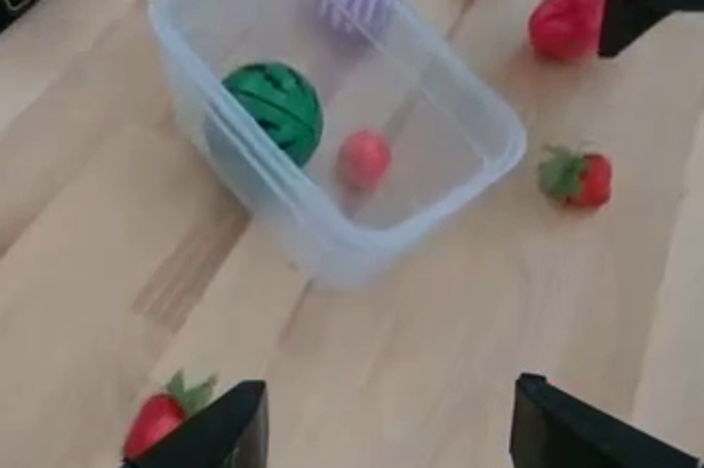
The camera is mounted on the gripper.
<question>If this photo were rotated 90 degrees counterclockwise, would the strawberry seen at (573, 173) end up nearer the bottom or top?
A) top B) bottom</question>
<answer>A) top</answer>
<question>Should a rope on the strawberry seen at (573, 173) be pulled rightwards to centre it in the frame?
A) no B) yes</question>
<answer>A) no</answer>
